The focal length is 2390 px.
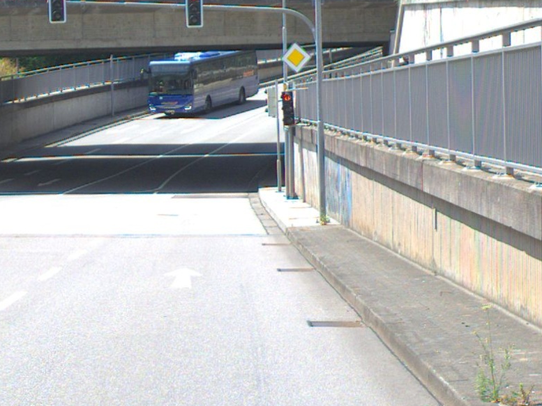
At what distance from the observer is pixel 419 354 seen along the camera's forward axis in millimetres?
17919

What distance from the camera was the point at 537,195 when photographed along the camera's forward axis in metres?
18.6

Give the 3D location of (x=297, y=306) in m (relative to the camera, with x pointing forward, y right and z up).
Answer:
(23.78, 0.26, -1.03)

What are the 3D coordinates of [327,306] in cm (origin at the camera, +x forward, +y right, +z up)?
(2341, 56, -101)

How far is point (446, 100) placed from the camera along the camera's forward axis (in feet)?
93.2

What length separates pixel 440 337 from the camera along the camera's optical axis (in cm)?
1787

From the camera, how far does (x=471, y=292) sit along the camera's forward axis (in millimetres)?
22579

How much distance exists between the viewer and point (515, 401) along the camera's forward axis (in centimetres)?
1314

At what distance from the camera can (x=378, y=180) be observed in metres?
40.8

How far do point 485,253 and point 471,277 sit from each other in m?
1.58

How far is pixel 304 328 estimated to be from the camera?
20.6 metres

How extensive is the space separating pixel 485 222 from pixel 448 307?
264 centimetres

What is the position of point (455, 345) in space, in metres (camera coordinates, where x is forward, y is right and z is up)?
(17.18, 1.33, -1.01)

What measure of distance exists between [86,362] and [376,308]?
615cm

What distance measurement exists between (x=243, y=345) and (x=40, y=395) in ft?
12.7

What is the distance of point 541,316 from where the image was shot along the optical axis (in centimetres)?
1933
